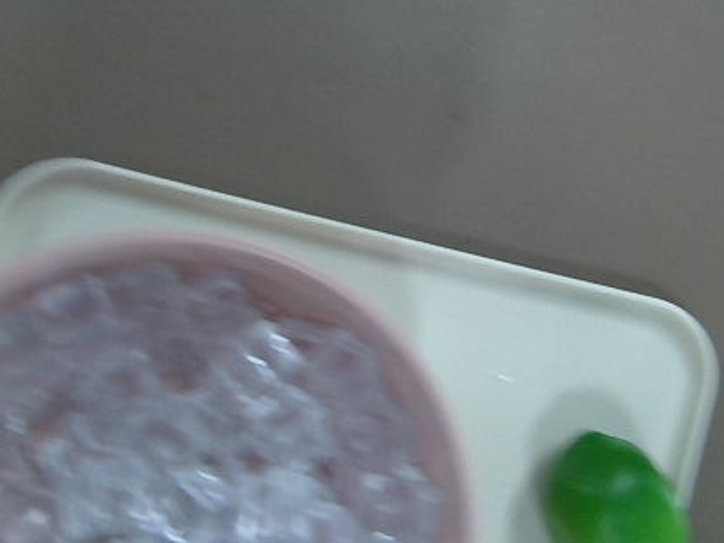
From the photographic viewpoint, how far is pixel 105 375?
0.940 feet

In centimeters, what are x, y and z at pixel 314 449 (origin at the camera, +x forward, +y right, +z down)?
(29.0, -1.6, 6.2)

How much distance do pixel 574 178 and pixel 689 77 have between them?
6.9cm

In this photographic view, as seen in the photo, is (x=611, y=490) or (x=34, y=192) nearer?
(x=611, y=490)

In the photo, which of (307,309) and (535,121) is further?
(535,121)

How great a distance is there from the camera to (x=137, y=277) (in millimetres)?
283

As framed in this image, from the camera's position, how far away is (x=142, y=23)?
1.093 ft

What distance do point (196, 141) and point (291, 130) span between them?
39 millimetres

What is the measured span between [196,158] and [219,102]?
0.025 m

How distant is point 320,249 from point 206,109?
0.074 metres

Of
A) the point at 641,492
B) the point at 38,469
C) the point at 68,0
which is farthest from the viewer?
the point at 68,0

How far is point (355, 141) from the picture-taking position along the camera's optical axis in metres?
0.343

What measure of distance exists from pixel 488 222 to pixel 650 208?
0.238 ft

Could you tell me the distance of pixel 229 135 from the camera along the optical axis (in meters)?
0.338

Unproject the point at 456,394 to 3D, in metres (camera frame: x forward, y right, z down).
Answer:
(0.349, 0.040, 0.052)

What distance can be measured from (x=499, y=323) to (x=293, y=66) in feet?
0.455

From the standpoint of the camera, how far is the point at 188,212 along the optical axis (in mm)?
336

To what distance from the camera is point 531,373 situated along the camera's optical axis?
351 mm

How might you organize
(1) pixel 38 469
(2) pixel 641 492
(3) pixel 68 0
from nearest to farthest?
(1) pixel 38 469
(2) pixel 641 492
(3) pixel 68 0

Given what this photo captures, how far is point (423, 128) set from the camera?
34.4 centimetres

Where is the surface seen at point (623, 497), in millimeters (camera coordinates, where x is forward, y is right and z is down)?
(307, 98, 85)

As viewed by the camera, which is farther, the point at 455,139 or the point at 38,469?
the point at 455,139

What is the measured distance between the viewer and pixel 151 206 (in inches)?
13.15
